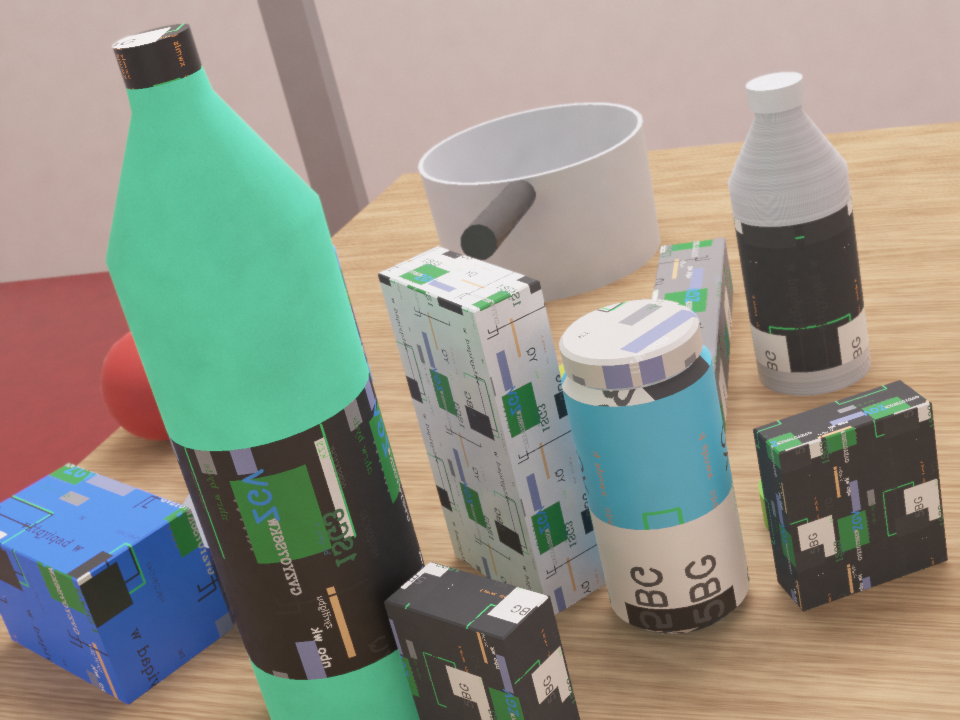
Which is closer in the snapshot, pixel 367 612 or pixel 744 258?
pixel 367 612

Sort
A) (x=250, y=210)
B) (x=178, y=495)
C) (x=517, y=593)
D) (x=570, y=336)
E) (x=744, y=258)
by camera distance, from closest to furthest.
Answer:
(x=250, y=210) < (x=517, y=593) < (x=570, y=336) < (x=744, y=258) < (x=178, y=495)

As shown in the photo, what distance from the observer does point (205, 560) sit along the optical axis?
71.2cm

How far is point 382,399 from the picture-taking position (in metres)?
0.938

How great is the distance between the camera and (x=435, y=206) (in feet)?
3.415

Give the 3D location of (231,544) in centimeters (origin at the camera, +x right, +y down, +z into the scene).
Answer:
(-10.3, 7.6, 58.7)

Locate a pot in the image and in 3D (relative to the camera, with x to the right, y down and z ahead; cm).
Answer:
(566, 207), at (6.0, -10.7, 99.2)

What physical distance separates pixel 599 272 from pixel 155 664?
45.7cm

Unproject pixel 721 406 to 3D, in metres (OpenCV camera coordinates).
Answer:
(0.135, 0.026, 0.794)

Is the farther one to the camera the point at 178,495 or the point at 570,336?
the point at 178,495

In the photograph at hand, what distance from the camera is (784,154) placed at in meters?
0.764

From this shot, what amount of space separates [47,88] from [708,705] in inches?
149.31

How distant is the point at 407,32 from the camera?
3.639 meters

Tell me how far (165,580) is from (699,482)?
269 millimetres

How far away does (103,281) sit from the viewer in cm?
419.4

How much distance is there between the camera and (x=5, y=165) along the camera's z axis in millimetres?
4199

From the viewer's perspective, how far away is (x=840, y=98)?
11.156ft

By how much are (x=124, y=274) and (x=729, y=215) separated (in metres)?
0.648
